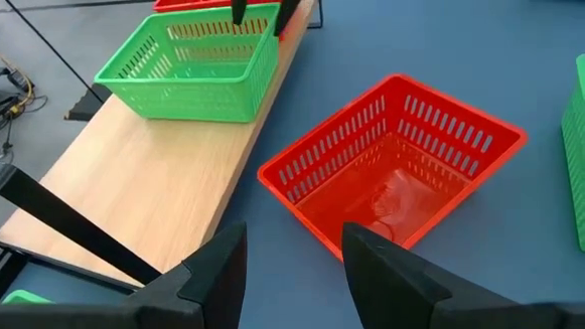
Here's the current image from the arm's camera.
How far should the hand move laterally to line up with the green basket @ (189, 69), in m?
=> 0.100 meters left to line up with the green basket @ (189, 69).
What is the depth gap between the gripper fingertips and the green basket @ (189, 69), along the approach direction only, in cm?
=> About 30.8 centimeters, forward only.
